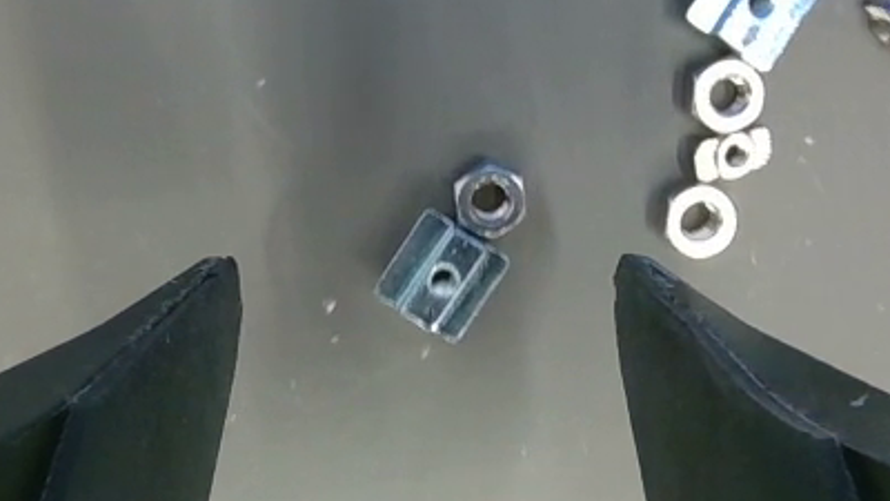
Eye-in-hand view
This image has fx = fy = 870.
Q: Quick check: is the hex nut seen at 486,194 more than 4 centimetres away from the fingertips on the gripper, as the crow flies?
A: nope
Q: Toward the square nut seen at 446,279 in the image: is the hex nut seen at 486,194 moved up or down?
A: down
